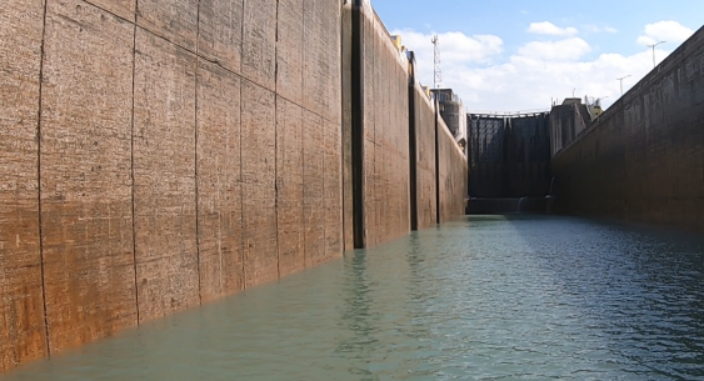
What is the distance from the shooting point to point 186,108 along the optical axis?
7038mm

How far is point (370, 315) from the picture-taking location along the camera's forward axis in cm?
650

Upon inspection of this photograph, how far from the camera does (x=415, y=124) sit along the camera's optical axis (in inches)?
966

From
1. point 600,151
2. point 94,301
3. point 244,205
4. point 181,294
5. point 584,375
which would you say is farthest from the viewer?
point 600,151

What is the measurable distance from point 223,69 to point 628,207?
20.3m

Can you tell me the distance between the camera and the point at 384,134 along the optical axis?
18099mm

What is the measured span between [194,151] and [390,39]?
14.5 m

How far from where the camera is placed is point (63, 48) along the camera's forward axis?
5.15 meters

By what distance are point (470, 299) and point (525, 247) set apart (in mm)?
7697

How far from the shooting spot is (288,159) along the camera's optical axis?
9934 millimetres

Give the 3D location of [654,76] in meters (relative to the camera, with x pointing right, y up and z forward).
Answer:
(10.35, 3.91, 20.34)

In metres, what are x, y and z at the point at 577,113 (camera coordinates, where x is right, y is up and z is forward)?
(16.66, 5.76, 44.60)

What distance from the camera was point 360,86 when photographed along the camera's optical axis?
599 inches

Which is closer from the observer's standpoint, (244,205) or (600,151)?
(244,205)

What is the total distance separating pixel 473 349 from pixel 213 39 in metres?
4.88

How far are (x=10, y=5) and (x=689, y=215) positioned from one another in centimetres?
1676

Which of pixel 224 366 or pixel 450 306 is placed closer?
pixel 224 366

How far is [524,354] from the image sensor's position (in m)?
4.73

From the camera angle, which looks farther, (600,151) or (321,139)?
(600,151)

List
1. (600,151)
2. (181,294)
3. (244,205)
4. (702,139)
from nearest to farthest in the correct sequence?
(181,294) → (244,205) → (702,139) → (600,151)

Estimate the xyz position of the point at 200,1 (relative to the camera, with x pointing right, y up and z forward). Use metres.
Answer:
(-1.68, 2.14, 7.44)

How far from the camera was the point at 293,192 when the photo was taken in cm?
1015

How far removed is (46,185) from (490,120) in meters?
48.8
